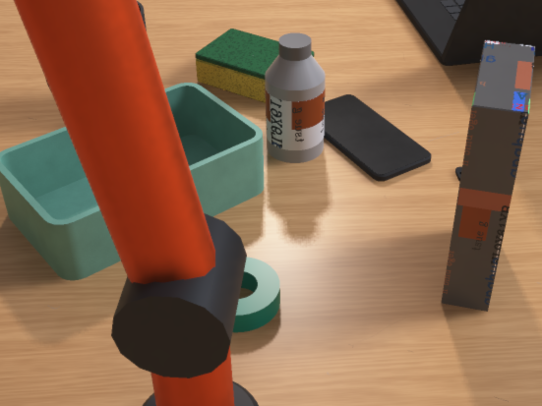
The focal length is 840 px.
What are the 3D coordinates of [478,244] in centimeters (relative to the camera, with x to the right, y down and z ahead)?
(15.4, 3.1, 62.2)

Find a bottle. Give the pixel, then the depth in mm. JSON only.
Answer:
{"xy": [294, 101], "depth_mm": 780}

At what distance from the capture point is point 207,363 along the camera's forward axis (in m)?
0.452

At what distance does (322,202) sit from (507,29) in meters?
0.321

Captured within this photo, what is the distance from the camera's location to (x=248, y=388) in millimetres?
605

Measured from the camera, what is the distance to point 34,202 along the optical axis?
2.246 ft

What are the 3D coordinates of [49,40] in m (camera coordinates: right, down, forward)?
(-0.091, -0.067, 0.353)

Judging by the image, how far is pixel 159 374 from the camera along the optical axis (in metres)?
0.462

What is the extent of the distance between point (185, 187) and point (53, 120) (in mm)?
518

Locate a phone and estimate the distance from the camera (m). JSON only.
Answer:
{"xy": [371, 140], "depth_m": 0.838}

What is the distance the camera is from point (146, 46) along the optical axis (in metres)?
0.375

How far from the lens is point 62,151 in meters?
0.776

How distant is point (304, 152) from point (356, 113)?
3.68 inches

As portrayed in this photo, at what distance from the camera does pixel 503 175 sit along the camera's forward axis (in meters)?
0.580

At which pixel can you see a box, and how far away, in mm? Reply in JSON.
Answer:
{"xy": [488, 172], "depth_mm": 582}

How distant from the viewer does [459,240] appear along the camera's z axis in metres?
0.624
